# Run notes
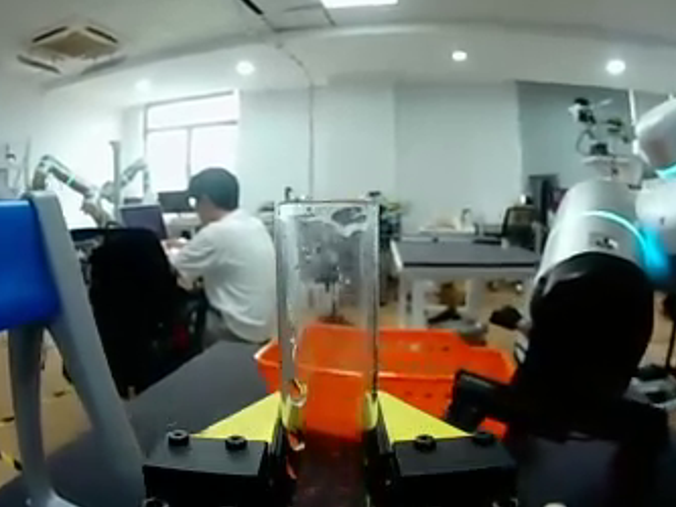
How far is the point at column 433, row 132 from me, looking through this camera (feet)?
16.4

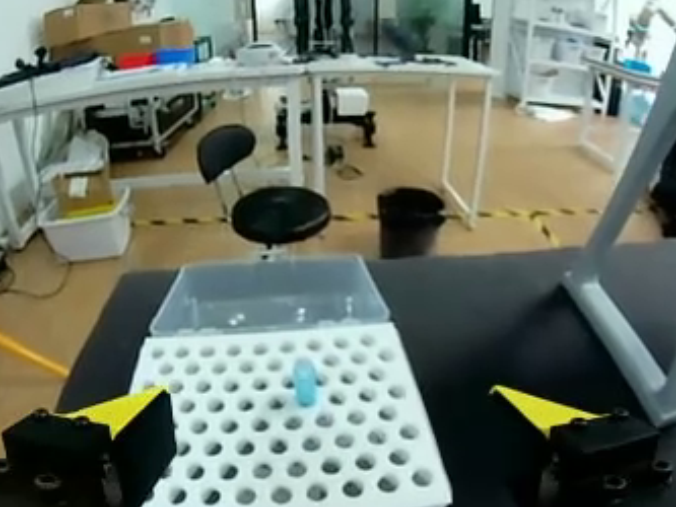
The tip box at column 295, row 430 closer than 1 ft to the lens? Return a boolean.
true

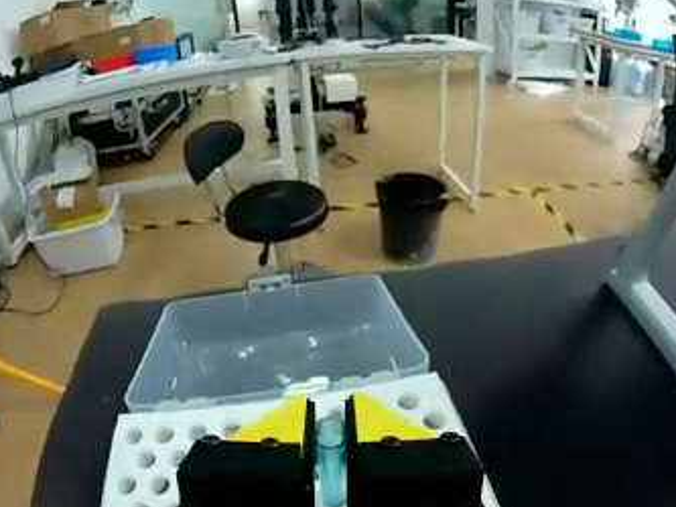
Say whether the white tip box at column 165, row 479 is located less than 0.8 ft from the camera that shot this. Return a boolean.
true

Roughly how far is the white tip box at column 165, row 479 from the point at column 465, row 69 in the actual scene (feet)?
17.3

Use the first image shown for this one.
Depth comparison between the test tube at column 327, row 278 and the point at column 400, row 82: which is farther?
point at column 400, row 82

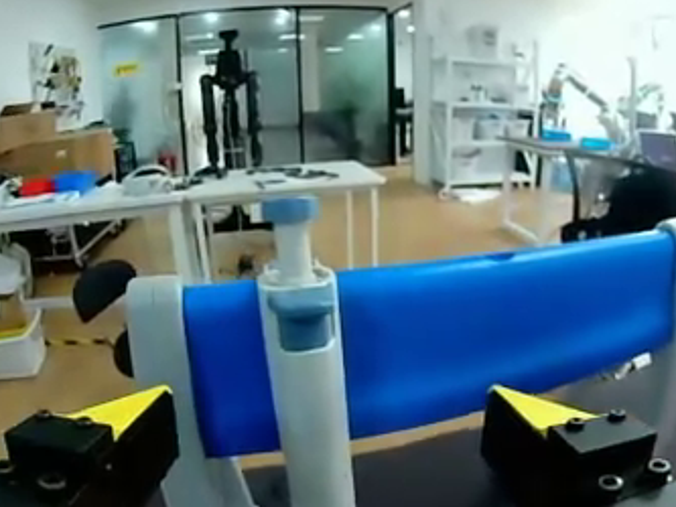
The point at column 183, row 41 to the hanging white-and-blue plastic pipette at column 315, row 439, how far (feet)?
19.5

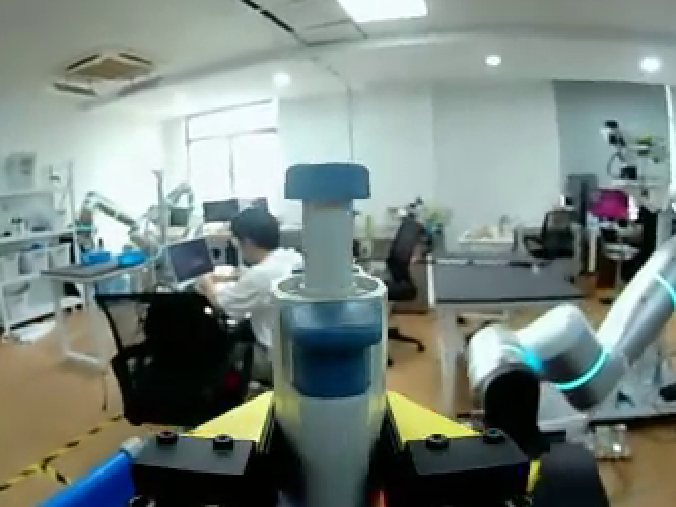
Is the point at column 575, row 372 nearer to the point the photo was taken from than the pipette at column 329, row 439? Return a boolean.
false

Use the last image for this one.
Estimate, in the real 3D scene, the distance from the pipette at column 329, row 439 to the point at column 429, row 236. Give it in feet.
13.7

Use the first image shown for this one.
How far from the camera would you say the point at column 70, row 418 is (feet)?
5.6

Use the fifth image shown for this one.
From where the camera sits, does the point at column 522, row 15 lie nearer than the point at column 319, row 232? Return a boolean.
false

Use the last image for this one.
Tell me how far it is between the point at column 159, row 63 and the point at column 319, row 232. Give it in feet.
14.9

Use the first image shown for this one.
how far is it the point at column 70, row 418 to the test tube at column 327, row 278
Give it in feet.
7.3

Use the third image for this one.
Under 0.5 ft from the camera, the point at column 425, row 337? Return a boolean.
false

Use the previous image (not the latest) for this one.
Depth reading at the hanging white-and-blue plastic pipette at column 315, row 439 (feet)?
0.4

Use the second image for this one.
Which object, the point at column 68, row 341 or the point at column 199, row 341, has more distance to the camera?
point at column 68, row 341

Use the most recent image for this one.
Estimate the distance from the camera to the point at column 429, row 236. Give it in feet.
13.6

